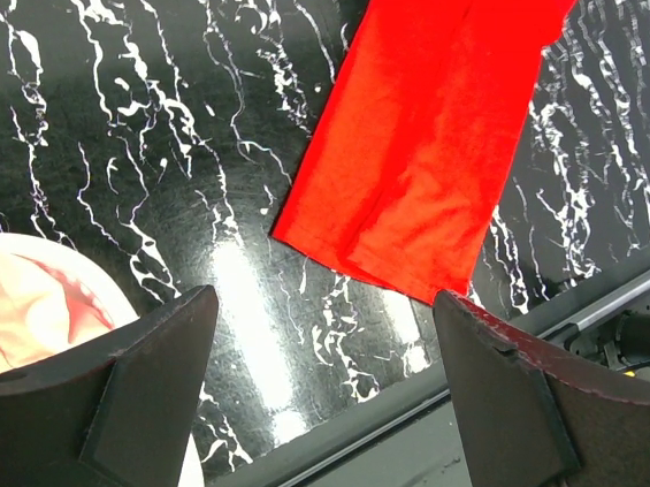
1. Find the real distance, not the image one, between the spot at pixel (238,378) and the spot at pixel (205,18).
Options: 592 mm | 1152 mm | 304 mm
304 mm
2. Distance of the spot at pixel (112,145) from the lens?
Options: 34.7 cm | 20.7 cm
34.7 cm
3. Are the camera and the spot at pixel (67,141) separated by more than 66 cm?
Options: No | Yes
No
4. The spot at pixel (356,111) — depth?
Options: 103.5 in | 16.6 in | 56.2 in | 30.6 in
16.6 in
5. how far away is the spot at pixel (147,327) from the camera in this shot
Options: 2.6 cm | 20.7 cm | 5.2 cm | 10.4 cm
10.4 cm
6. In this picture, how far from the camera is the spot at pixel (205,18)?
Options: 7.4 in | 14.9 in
14.9 in
